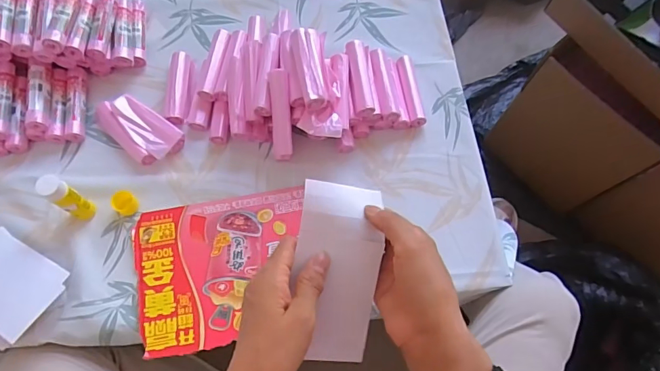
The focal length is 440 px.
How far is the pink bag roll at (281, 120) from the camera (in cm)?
63.4
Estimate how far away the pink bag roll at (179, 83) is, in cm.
69.9
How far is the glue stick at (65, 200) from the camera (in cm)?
58.1
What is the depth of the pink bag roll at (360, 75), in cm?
67.1
